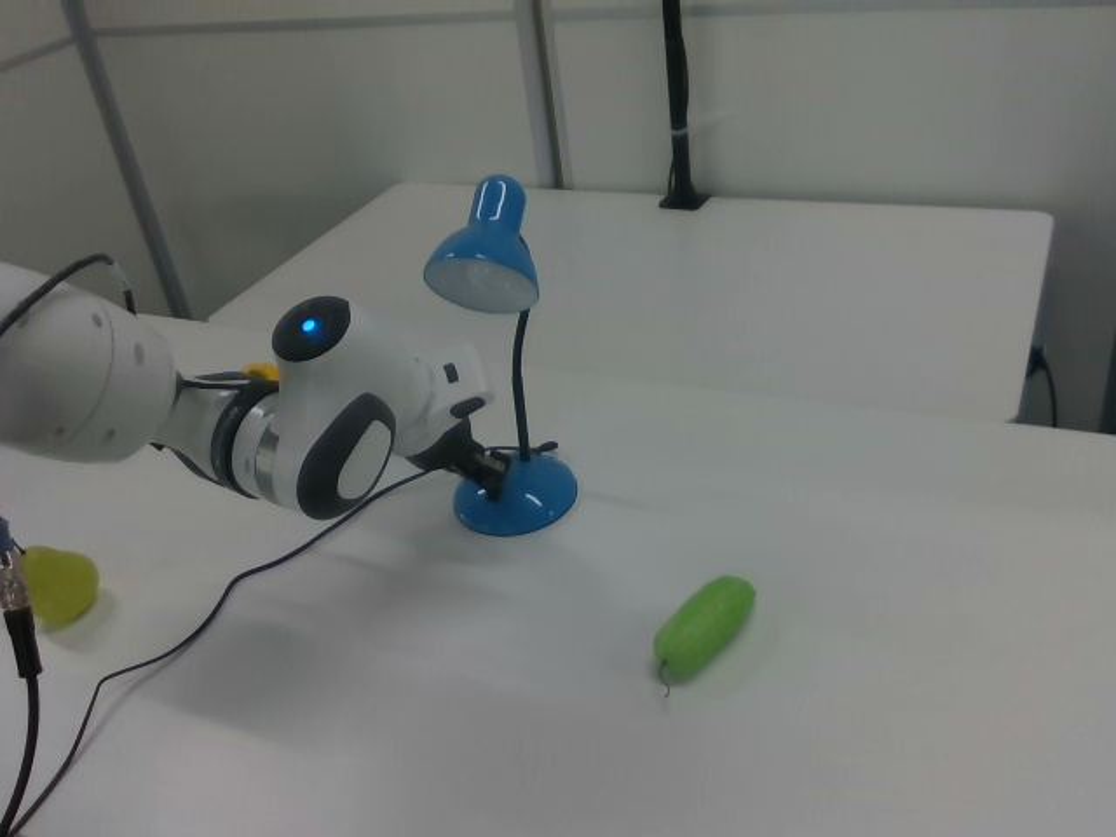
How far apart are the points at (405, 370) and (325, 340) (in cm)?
9.1
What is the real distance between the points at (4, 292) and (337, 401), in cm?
29.7
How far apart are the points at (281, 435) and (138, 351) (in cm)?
19.8
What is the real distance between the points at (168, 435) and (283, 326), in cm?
12.7
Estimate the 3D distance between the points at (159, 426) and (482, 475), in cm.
44.9
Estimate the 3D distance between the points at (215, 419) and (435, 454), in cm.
20.8
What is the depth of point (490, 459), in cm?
105.1
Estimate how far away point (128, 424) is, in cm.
67.0
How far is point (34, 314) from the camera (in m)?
0.61
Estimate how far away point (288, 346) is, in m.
0.85
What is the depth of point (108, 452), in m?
0.68
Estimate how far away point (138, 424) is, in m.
0.68
